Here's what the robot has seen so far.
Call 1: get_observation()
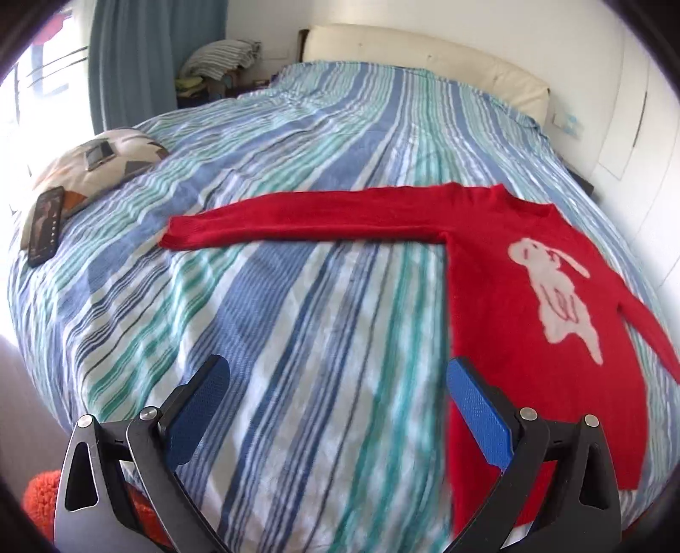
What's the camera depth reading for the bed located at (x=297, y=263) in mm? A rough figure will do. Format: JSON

{"answer_mm": 236}

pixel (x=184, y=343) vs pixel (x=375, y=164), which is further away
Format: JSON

{"answer": "pixel (x=375, y=164)"}

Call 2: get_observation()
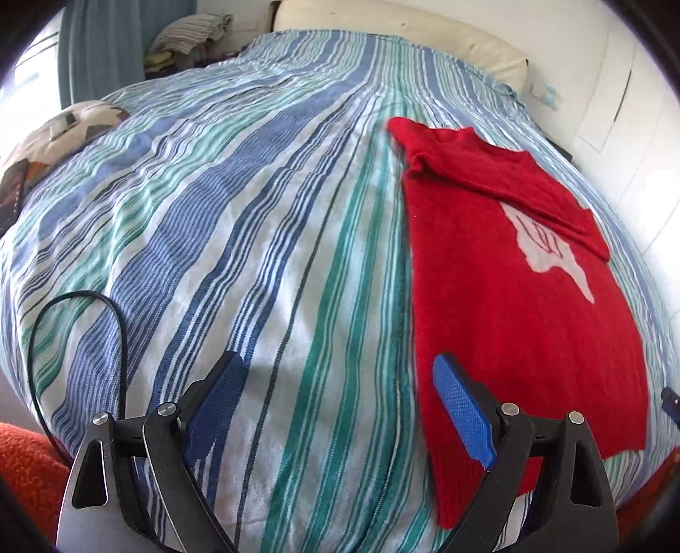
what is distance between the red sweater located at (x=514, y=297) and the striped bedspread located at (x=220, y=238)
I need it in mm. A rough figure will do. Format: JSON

{"answer_mm": 209}

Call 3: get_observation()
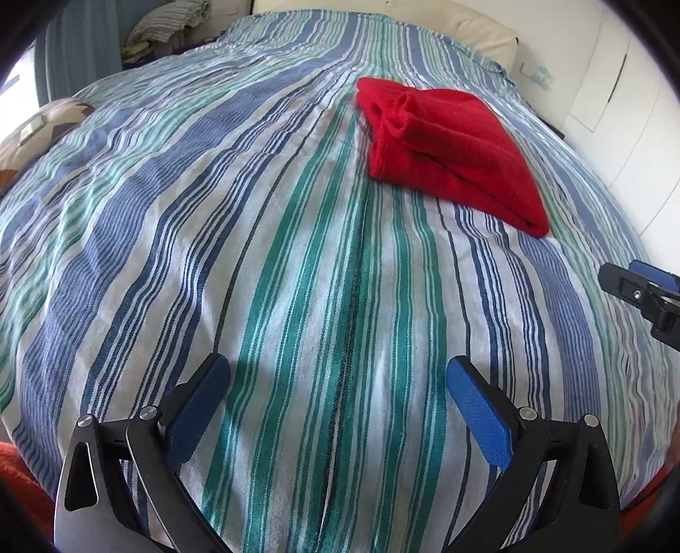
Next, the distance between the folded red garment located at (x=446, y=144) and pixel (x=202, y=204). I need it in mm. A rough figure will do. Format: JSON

{"answer_mm": 177}

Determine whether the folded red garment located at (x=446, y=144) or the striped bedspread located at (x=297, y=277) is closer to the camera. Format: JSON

{"answer": "striped bedspread"}

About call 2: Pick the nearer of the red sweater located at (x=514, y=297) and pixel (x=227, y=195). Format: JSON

{"answer": "red sweater located at (x=514, y=297)"}

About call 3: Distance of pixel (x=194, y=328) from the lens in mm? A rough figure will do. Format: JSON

{"answer_mm": 103}

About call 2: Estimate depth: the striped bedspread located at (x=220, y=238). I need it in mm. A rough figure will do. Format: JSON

{"answer_mm": 158}

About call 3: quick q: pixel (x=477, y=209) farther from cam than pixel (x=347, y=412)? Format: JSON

{"answer": true}

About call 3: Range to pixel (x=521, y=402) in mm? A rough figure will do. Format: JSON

{"answer_mm": 100}

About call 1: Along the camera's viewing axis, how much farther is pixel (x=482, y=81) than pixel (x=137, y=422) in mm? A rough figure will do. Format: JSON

{"answer_mm": 963}

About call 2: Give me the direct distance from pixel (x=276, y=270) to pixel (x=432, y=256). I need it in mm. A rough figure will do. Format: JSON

{"answer_mm": 104}

